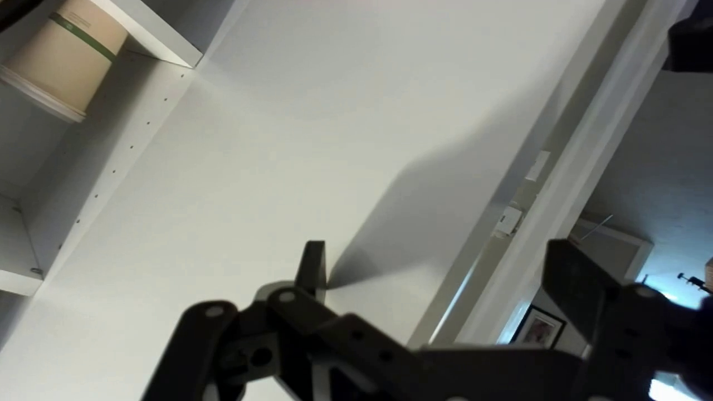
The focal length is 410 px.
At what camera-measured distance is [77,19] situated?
1.529 ft

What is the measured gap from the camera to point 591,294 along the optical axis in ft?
0.424

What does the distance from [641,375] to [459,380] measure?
34 millimetres

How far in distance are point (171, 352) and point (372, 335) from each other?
0.150 feet

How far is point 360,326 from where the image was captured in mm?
94

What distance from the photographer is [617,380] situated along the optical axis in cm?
7.5

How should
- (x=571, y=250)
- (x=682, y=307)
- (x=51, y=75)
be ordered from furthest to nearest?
1. (x=51, y=75)
2. (x=571, y=250)
3. (x=682, y=307)

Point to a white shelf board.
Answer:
(159,35)

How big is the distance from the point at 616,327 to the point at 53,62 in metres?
0.575

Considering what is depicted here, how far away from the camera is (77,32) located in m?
0.468

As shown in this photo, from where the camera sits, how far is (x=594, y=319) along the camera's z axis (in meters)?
0.128

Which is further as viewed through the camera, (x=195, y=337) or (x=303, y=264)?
(x=303, y=264)

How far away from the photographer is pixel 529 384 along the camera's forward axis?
0.278 ft

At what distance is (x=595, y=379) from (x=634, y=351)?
1.8cm

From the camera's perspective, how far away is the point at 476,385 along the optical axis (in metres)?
0.084

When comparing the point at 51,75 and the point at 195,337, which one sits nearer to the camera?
the point at 195,337

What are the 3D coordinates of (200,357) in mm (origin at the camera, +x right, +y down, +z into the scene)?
(-35, 34, 91)

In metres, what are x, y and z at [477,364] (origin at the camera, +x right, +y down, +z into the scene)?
(0.026, 0.036, 0.090)
